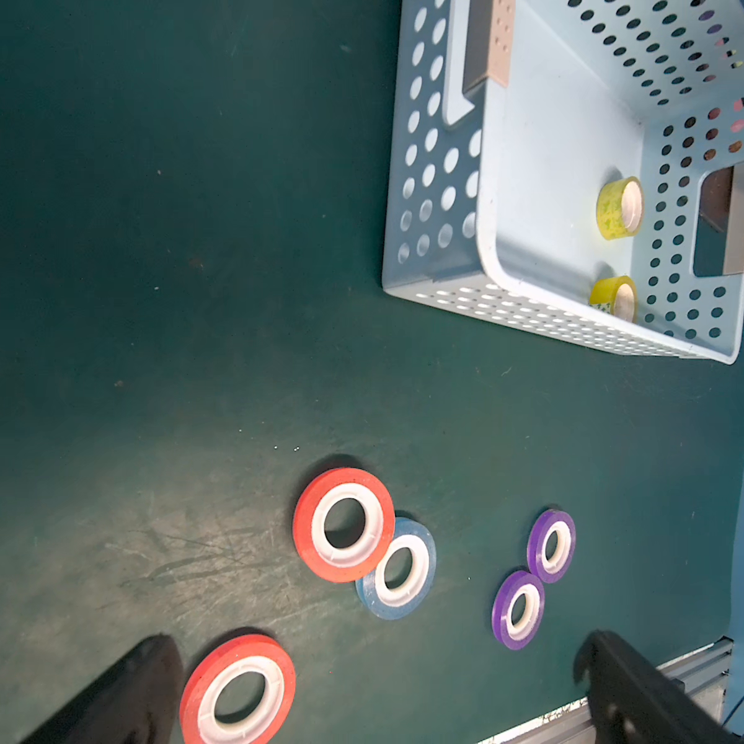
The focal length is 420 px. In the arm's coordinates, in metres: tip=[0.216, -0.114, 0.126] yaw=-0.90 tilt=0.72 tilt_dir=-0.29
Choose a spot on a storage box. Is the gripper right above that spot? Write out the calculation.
Storage box: pixel (441, 192)
Where the gripper would land: (237, 493)
Error right in the image ≈ 0.073 m
Error up in the image ≈ 0.122 m
Image right, in the arm's axes = (cos(yaw), sin(yaw)) = (cos(-0.90), sin(-0.90)) = (0.622, -0.783)
Image up, in the arm's axes = (-sin(yaw), cos(yaw)) = (0.783, 0.622)
Move = error right * image right + error up * image up = 0.073 * (0.622, -0.783) + 0.122 * (0.783, 0.622) = (0.141, 0.019) m
Target = tip + move = (0.216, -0.114) + (0.141, 0.019) = (0.357, -0.095) m
Length of the move = sqrt(0.141^2 + 0.019^2) = 0.142 m
Lined up (within 0.02 m)? 0.142 >= 0.02, so no
